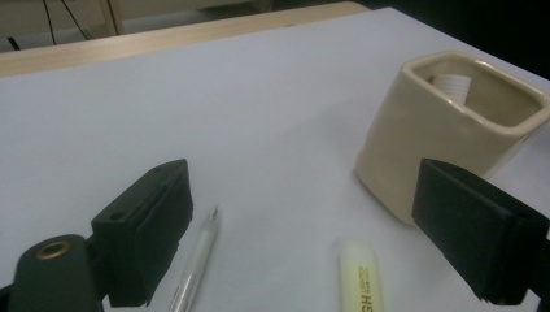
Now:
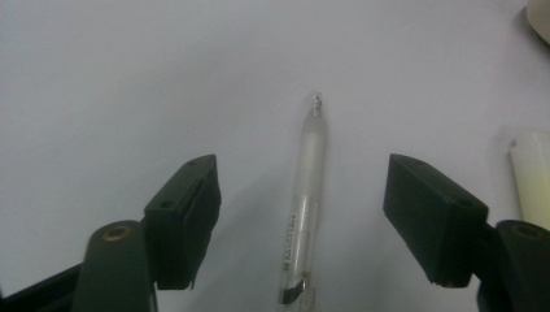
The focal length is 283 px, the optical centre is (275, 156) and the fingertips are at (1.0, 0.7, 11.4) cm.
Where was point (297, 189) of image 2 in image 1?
[186, 268]
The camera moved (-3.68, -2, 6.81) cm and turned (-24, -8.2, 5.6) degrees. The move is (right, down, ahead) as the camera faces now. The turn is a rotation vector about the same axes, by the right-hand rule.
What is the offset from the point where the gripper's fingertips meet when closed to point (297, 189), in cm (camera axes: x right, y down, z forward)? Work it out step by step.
Same point in image 1: (186, 268)
Lens distortion: small
Without the rotation = (186, 268) rotated by (24, 8.2, -5.6) degrees = (239, 148)
Parallax in x = 239 - 297 = -58 px
Pixels from centre = 239 - 275 = -36 px
Depth = (focal length * move right - pixels from centre * move ahead) / parallax = (283 * (-3.68) - (-36) * 6.81) / (-58) = (-1041.44 - (-245.16)) / (-58) = -796.28 / (-58) = 13.7 cm
Right of the camera = (x - centre x) * depth / focal length = (297 - 275) * 13.7 / 283 = 1.1 cm
Down from the camera = (y - centre y) * depth / focal length = (189 - 156) * 13.7 / 283 = 1.6 cm
From the fingertips = (right, down, depth) - fingertips = (1.1, 1.6, 13.7) - (1.0, 0.7, 11.4) = (0.1, 0.9, 2.3) cm
Would the fingertips close on that exact spot? no
